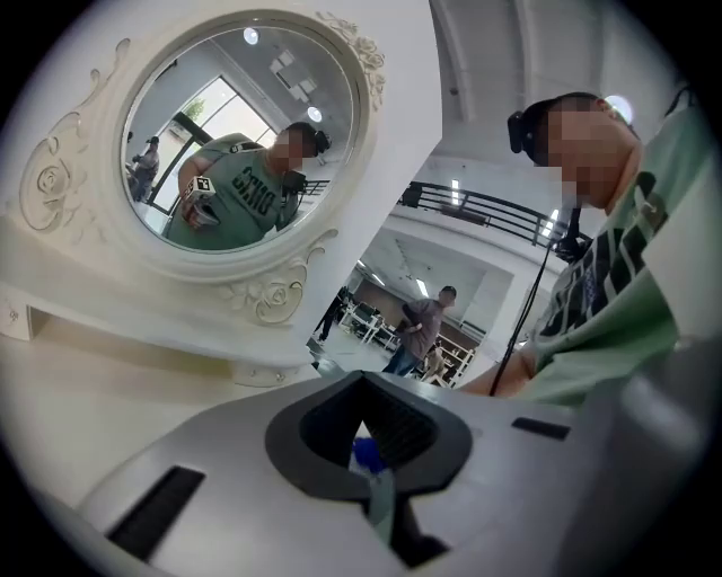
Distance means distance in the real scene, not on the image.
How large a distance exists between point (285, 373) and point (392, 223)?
2.933 m

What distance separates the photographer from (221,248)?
28.5cm

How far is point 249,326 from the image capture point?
369 mm

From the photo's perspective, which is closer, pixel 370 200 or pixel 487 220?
pixel 370 200

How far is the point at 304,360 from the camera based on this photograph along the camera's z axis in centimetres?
39.5

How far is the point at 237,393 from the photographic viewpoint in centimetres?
26.5

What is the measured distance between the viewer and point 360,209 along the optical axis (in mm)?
498

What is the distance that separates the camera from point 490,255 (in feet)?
6.574

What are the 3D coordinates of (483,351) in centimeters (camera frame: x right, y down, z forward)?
(143.7, 75.1, 168.1)

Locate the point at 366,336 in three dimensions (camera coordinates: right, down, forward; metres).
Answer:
(0.147, 1.424, 4.807)

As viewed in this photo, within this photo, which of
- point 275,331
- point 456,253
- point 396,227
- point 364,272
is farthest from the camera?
point 364,272

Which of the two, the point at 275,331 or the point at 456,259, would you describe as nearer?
the point at 275,331

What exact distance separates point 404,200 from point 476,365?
3.064m

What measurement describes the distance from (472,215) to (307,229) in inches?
124.42

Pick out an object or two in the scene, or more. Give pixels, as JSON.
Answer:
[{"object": "ornate oval mirror", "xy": [237, 147]}, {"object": "blue cloth", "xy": [363, 453]}]

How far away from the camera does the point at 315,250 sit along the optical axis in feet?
1.407

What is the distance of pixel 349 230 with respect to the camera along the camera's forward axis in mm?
505

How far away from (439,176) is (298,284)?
204.77 inches
